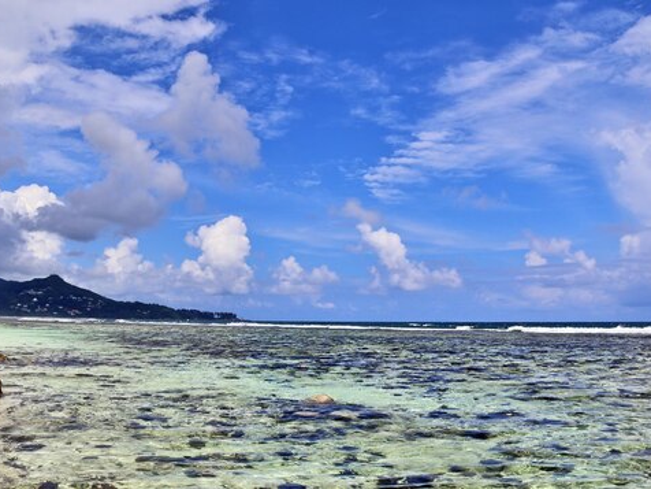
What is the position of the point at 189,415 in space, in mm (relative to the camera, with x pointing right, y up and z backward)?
(-3910, -4927, -18805)

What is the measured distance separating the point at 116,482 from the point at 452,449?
23.2 ft

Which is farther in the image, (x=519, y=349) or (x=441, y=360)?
(x=519, y=349)

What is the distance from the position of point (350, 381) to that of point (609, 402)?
11076mm

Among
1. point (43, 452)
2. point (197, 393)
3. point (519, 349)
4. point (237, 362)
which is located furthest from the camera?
point (519, 349)

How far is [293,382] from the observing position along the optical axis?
28322 millimetres

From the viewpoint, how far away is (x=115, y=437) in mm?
15461

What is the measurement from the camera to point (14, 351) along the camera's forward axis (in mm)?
47327

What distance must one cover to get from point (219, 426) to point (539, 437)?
26.8ft

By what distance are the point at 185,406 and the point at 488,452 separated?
411 inches

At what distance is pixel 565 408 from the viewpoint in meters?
20.6

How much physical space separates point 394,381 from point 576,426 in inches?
487

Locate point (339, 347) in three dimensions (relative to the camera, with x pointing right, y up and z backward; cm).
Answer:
(136, -963, -6073)

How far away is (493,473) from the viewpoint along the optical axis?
12.2m

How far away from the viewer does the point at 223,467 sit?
41.5 ft

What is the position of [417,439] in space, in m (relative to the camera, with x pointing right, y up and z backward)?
(2.23, -4.69, -15.58)

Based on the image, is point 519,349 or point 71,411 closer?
point 71,411

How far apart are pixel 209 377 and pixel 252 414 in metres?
11.7

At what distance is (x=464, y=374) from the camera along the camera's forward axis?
3242 centimetres

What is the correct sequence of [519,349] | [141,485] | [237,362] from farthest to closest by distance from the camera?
[519,349]
[237,362]
[141,485]

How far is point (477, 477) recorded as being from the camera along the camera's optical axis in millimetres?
11915

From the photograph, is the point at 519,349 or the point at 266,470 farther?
the point at 519,349

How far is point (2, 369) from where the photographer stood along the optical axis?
107ft
